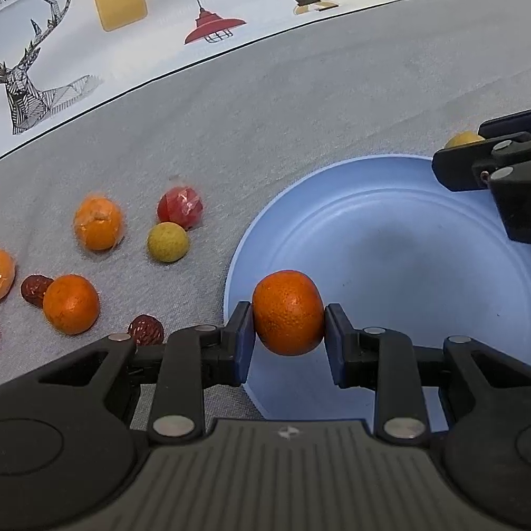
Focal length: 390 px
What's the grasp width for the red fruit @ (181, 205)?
3.0 cm

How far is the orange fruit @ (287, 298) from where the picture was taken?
14.2 cm

